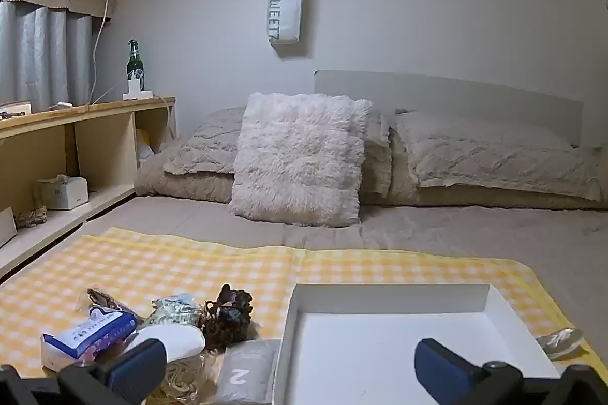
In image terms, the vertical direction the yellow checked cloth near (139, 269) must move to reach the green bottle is up.
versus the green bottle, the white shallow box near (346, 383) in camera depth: closer
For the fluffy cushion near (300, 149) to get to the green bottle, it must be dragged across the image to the left.
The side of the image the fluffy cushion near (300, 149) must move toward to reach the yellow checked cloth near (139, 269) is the left.
